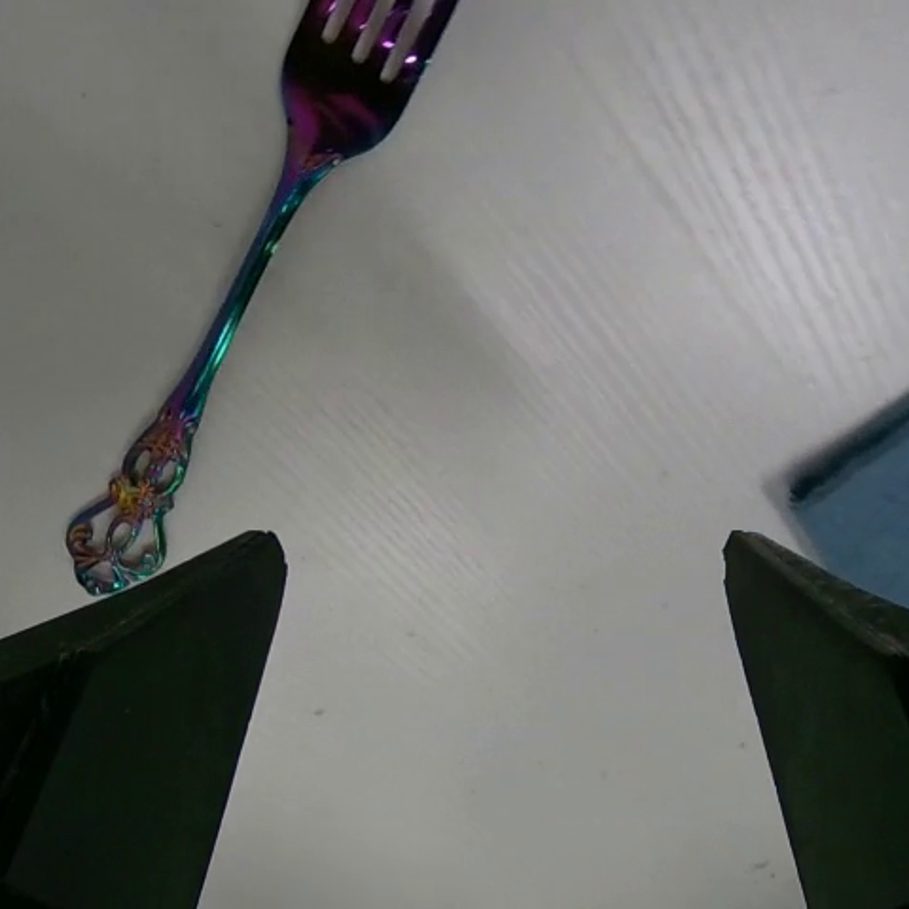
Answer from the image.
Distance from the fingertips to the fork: 109 mm.
